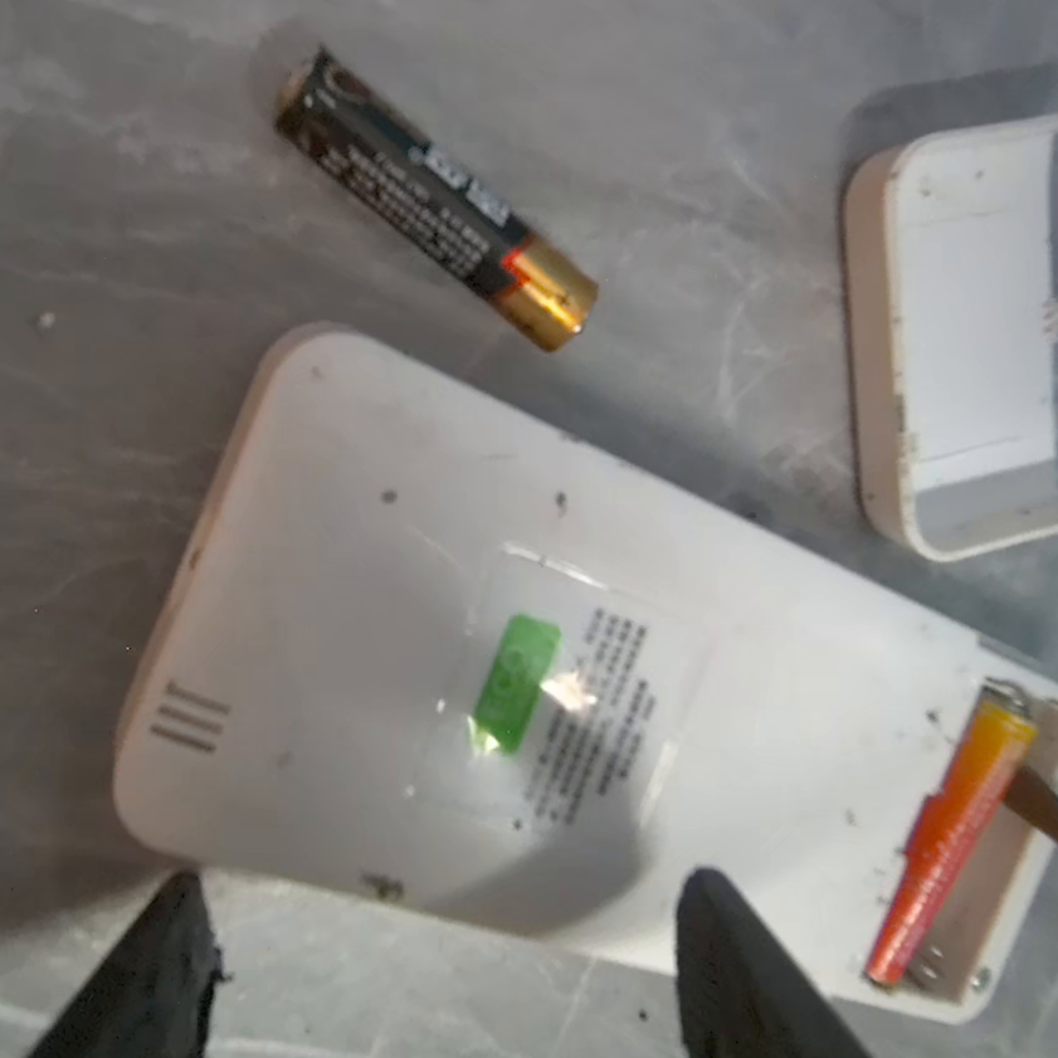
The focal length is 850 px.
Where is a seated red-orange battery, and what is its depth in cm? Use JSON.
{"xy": [960, 808], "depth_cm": 12.0}
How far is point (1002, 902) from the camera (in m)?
0.125
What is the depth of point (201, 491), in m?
0.105
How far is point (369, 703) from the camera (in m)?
0.094
